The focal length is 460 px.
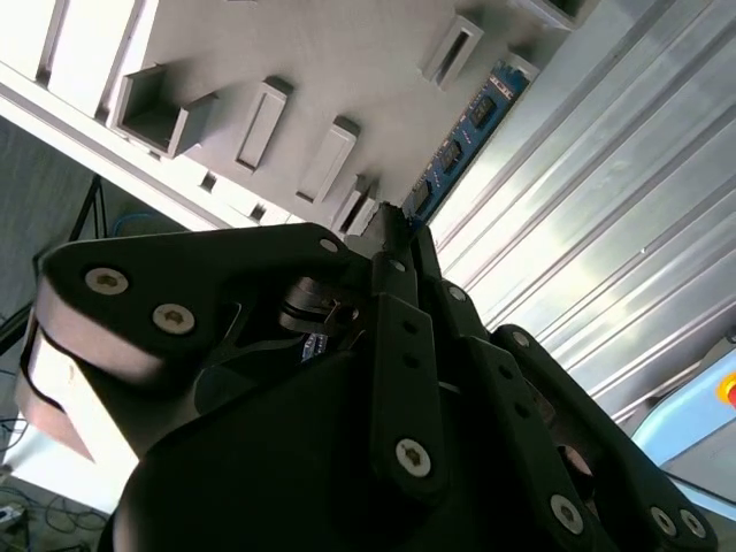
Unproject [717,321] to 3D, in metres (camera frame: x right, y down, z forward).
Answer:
(0.267, 0.037, 0.343)

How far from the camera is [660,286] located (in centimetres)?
33.2

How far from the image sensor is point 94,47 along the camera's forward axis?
0.28 meters

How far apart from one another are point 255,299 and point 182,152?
207 mm

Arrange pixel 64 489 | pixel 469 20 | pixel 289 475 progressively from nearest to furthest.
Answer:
pixel 289 475 < pixel 469 20 < pixel 64 489

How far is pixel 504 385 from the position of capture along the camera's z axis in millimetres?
92

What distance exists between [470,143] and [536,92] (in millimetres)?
159

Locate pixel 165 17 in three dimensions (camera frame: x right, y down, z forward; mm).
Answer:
(-116, -147, 260)

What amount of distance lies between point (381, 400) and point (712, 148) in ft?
1.01

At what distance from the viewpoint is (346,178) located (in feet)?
0.99

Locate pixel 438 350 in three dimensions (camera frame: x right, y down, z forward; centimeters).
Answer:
(1.8, 2.0, 11.5)

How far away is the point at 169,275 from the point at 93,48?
0.27 meters

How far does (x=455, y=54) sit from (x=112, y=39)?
0.679 feet

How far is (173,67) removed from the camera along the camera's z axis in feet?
0.90

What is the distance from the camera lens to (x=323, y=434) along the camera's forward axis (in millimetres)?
72

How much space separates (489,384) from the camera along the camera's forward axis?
9.1cm

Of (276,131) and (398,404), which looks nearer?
(398,404)

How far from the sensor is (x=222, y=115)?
0.29m

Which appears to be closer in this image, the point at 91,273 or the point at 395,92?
the point at 91,273

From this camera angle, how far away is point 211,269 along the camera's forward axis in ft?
0.29

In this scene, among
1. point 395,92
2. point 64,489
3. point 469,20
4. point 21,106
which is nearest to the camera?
point 469,20

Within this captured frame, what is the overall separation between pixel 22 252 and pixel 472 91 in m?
1.62

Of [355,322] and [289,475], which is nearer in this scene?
[289,475]
